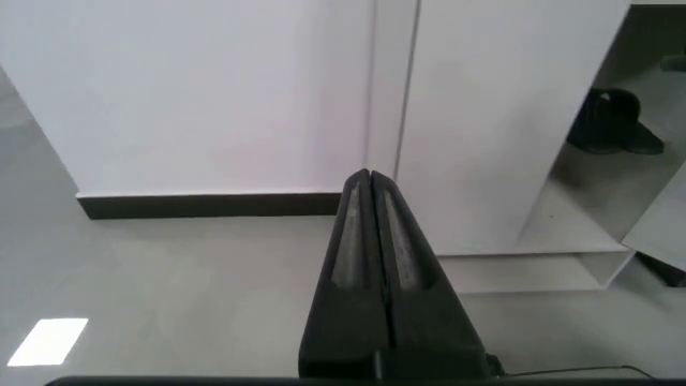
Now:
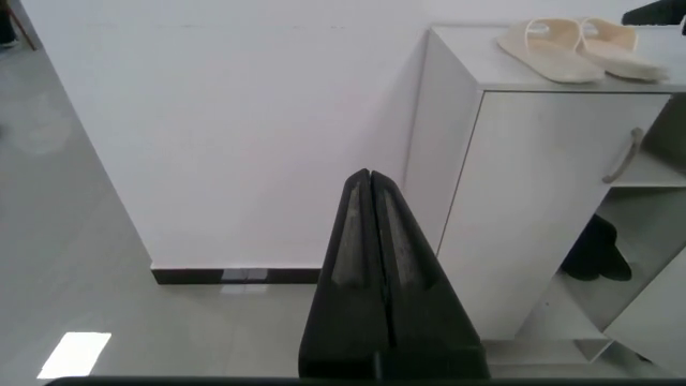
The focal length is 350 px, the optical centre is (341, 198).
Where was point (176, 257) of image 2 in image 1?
[107, 181]
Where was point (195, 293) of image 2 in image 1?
[133, 226]
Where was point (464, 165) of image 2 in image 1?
out of view
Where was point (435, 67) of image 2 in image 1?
out of view
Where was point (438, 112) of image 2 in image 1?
out of view
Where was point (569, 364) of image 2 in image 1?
[580, 290]
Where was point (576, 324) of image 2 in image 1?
[588, 236]
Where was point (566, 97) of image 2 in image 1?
out of view
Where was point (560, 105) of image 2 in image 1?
out of view
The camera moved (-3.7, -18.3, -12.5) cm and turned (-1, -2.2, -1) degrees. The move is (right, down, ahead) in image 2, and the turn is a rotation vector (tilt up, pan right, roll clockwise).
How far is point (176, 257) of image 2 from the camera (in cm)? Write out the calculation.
In image 1: (107, 181)
Lens distortion: small
Without the rotation = (107, 181) rotated by (1, 2.2, 1) degrees = (126, 171)
Disparity in y = 171 - 257 = -86 px
Pixels from centre = 171 - 198 = -27 px
Depth = (focal length * move down - pixels from centre * move ahead) / disparity = (350 * (-18.3) - (-27) * (-12.5)) / (-86) = (-6405 - 337.5) / (-86) = -6742.5 / (-86) = 78.4 cm
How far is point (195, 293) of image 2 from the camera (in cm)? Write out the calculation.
In image 1: (133, 226)
Lens distortion: small
Without the rotation = (133, 226) rotated by (1, 2.2, 1) degrees = (151, 216)
Disparity in y = 216 - 293 = -77 px
Pixels from centre = 216 - 198 = 18 px
Depth = (focal length * move down - pixels from centre * move ahead) / disparity = (350 * (-18.3) - 18 * (-12.5)) / (-77) = (-6405 - (-225)) / (-77) = -6180 / (-77) = 80.3 cm
